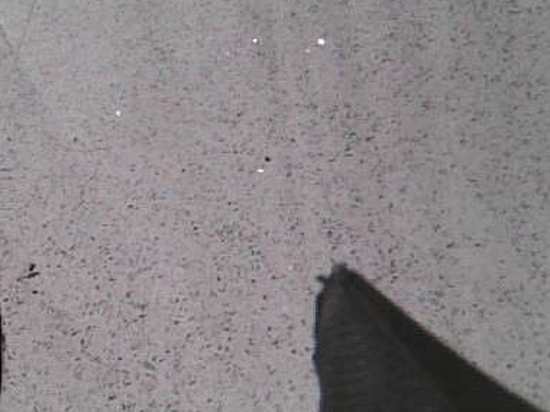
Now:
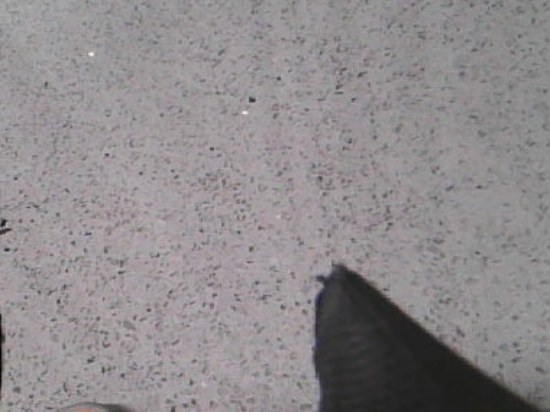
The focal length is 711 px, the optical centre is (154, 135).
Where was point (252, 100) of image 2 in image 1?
[267, 159]
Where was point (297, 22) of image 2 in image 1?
[310, 89]
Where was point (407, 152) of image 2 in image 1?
[411, 211]
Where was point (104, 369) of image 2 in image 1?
[125, 406]
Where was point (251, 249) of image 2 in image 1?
[264, 297]
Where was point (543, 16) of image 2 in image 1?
[537, 91]
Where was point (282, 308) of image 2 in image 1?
[293, 353]
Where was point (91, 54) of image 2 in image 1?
[118, 113]
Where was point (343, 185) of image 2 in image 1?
[351, 240]
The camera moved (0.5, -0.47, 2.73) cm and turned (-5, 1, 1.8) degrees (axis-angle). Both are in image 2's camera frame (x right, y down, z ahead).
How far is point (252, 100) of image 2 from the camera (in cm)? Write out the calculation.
Match in image 1: (267, 159)
Lens distortion: small
Without the rotation = (267, 159) rotated by (5, -1, -1.8) degrees = (254, 94)
Shift in y = 94 - 100 = -6 px, too small to triangulate
Depth ≈ 34.3 cm
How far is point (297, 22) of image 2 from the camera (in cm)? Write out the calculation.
Match in image 1: (310, 89)
Lens distortion: small
Without the rotation = (310, 89) rotated by (5, -1, -1.8) degrees = (296, 22)
Shift in x = 296 - 297 = -1 px, too small to triangulate
Depth ≈ 36.7 cm
